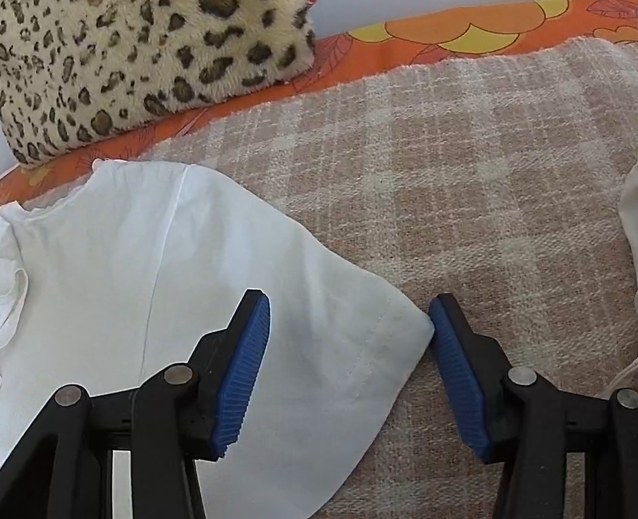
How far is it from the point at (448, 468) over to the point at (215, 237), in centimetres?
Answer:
~13.5 centimetres
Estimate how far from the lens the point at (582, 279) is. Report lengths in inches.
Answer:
~4.3 inches
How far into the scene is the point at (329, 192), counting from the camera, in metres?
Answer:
~0.163 metres
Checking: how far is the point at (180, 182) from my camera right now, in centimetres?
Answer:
~19.7 centimetres
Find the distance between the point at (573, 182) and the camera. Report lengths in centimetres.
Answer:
~12.4 centimetres
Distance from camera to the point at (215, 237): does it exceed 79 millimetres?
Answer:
yes
